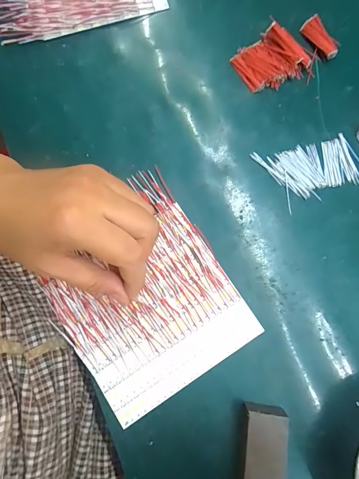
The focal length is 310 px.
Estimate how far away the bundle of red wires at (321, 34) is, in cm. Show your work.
Opposite edges: (306, 20), (333, 58)
Actual span ≈ 4.7 cm
Span in the image = √((333 − 306)² + (58 − 20)²) = 47 px
Distance = focal length × actual span / span in the image = 310 × 4.7 / 47 = 31.0 cm
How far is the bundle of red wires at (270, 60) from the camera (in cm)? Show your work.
Opposite edges: (245, 85), (296, 41)
Actual span ≈ 6.8 cm
Span in the image = √((296 − 245)² + (85 − 41)²) = 67 px
Distance = focal length × actual span / span in the image = 310 × 6.8 / 67 = 31.5 cm
